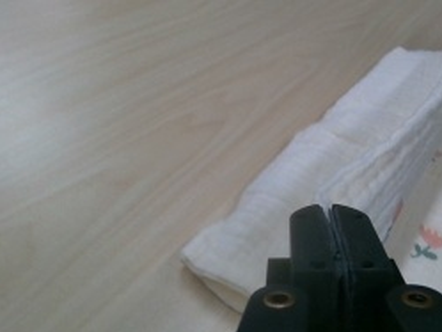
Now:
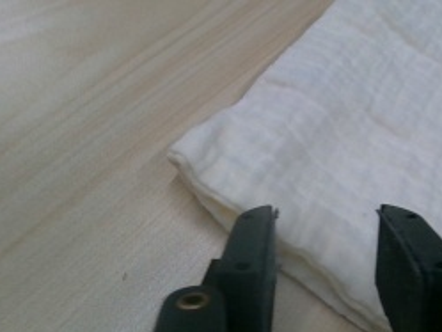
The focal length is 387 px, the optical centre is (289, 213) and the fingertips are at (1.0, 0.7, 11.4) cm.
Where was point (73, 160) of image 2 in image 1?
[122, 261]
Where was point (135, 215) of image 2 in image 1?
[164, 297]
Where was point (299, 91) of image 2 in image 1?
[273, 199]
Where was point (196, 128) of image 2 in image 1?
[203, 233]
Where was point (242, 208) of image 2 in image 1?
[237, 285]
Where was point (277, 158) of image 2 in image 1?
[248, 241]
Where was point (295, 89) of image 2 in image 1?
[270, 198]
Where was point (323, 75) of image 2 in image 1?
[288, 182]
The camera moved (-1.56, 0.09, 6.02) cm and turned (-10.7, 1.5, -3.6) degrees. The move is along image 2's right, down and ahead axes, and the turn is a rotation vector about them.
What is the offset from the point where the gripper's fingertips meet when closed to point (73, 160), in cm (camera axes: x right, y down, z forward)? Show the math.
Same point in image 1: (122, 261)
Lens distortion: small
With the camera's turn undone = (122, 261) rotated by (10.7, -1.5, 3.6) degrees = (110, 178)
Disparity in x = 110 − 73 = 37 px
Pixels from centre = 110 − 289 = -179 px
Depth = (focal length × move right − pixels from centre × move ahead) / disparity = (387 × (-1.56) − (-179) × 6.02) / 37 = (-603.72 − (-1077.58)) / 37 = 473.86 / 37 = 12.8 cm
Right of the camera = (x − centre x) × depth / focal length = (73 − 289) × 12.8 / 387 = -7.1 cm
Down from the camera = (y − centre y) × depth / focal length = (160 − 213) × 12.8 / 387 = -1.8 cm
From the fingertips = (right, down, depth) − fingertips = (-7.1, -1.8, 12.8) − (1.0, 0.7, 11.4) = (-8.1, -2.5, 1.4) cm
Between the fingers? no
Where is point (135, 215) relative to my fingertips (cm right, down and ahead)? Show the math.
Same point in image 1: (164, 297)
Lens distortion: small
With the camera's turn undone = (164, 297) rotated by (10.7, -1.5, 3.6) degrees = (153, 216)
Disparity in x = 153 − 135 = 18 px
Pixels from centre = 153 − 289 = -136 px
Depth = (focal length × move right − pixels from centre × move ahead) / disparity = (387 × (-1.56) − (-136) × 6.02) / 18 = (-603.72 − (-818.72)) / 18 = 215 / 18 = 11.9 cm
Right of the camera = (x − centre x) × depth / focal length = (135 − 289) × 11.9 / 387 = -4.7 cm
Down from the camera = (y − centre y) × depth / focal length = (215 − 213) × 11.9 / 387 = 0.1 cm
From the fingertips = (right, down, depth) − fingertips = (-4.7, 0.1, 11.9) − (1.0, 0.7, 11.4) = (-5.7, -0.6, 0.5) cm
Between the fingers? no
